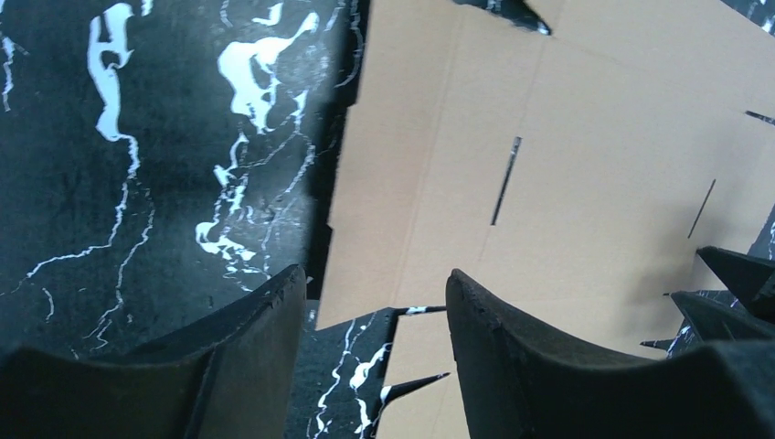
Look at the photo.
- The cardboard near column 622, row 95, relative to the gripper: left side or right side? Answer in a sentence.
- It's right for the cardboard near column 622, row 95.
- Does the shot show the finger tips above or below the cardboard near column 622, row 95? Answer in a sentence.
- In the shot, the finger tips are below the cardboard near column 622, row 95.
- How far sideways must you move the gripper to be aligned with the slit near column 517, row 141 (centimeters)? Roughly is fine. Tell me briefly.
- Something like 9 cm right.
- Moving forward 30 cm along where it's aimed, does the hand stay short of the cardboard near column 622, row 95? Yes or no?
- no
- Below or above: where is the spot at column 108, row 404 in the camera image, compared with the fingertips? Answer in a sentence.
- The spot at column 108, row 404 appears below the fingertips in the camera image.
